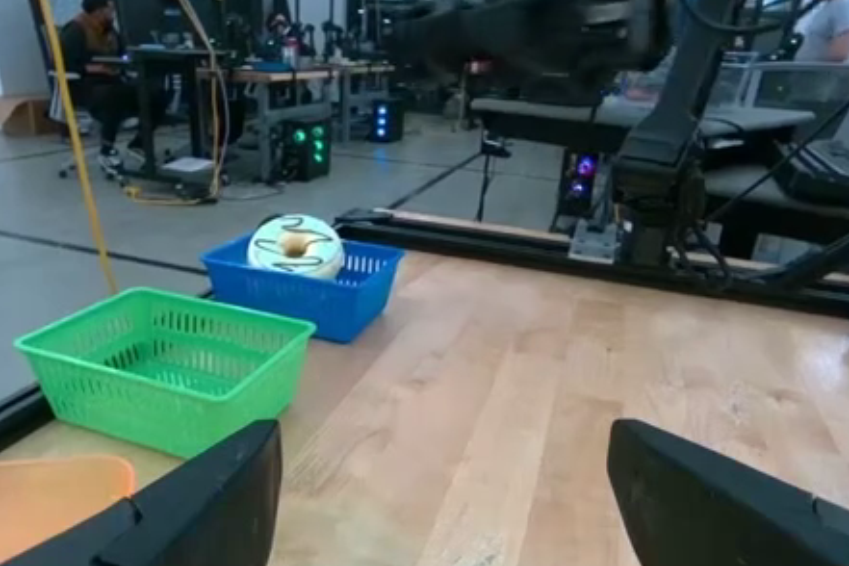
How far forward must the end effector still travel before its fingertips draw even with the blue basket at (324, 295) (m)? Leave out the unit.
0.385
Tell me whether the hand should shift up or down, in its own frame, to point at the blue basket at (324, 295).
down
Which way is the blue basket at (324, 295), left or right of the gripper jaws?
left
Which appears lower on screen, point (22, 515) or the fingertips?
point (22, 515)
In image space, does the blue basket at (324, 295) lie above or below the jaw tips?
above
